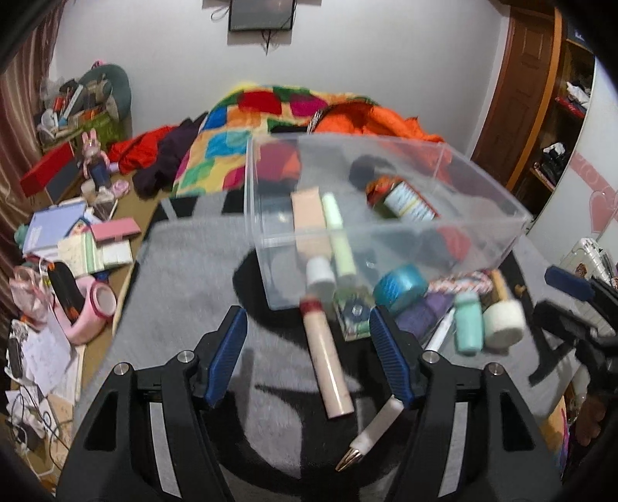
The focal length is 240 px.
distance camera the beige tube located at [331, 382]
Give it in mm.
roughly 117 mm
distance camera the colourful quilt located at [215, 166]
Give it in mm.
roughly 499 mm
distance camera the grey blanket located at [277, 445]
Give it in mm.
roughly 98 mm
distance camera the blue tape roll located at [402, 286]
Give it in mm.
roughly 147 mm
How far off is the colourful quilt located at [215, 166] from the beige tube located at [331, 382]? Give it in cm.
roughly 52.0 cm
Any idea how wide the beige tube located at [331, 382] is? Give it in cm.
roughly 1.6 cm
